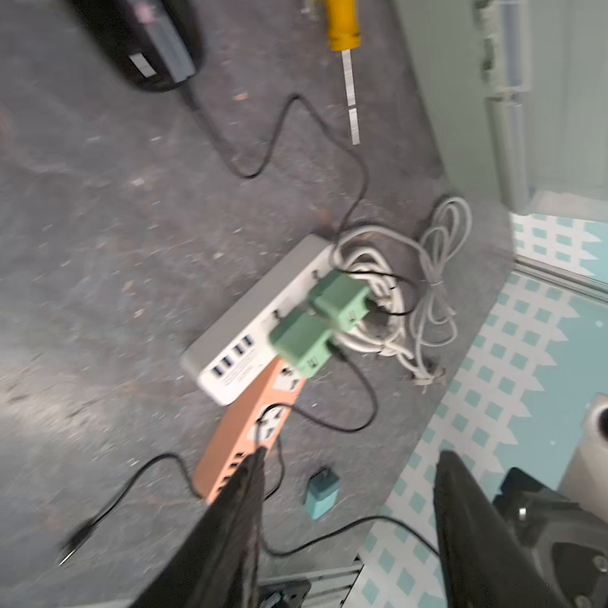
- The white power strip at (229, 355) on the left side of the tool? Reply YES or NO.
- YES
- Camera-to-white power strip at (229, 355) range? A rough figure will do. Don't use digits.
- two hundred ninety millimetres
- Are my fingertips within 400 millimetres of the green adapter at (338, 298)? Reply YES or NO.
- YES
